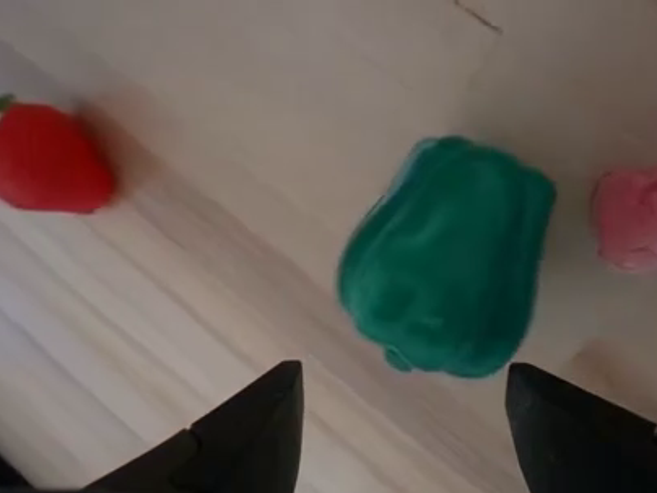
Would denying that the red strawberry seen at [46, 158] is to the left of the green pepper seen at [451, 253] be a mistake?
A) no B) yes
B
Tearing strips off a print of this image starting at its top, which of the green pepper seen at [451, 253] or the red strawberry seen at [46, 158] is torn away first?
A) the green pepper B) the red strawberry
B
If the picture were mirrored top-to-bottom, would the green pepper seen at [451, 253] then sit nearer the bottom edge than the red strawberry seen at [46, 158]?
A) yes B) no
B
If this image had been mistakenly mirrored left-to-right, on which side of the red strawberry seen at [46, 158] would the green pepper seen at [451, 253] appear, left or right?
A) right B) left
B
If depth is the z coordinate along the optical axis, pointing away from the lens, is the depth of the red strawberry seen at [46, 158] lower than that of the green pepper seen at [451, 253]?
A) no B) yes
A
